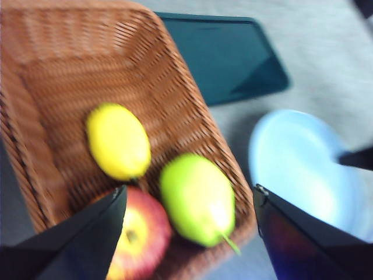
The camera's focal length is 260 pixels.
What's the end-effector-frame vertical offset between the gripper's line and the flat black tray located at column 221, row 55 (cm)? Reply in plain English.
Around 5.0 cm up, I think.
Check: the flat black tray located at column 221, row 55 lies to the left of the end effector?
no
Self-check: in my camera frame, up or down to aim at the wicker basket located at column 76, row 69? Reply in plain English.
In the picture, up.
